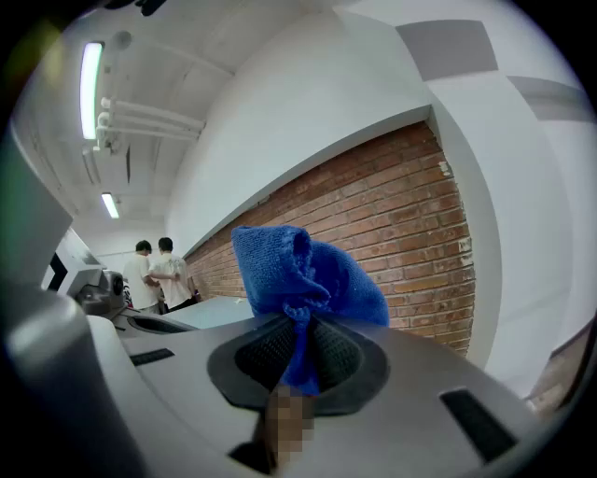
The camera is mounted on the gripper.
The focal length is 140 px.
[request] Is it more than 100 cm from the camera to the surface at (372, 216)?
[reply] No
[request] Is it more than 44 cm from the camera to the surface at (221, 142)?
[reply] Yes
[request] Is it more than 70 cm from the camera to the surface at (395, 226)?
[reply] No
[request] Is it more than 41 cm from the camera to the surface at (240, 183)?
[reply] Yes
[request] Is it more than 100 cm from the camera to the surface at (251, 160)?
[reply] No
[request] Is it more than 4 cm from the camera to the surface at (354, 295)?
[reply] Yes
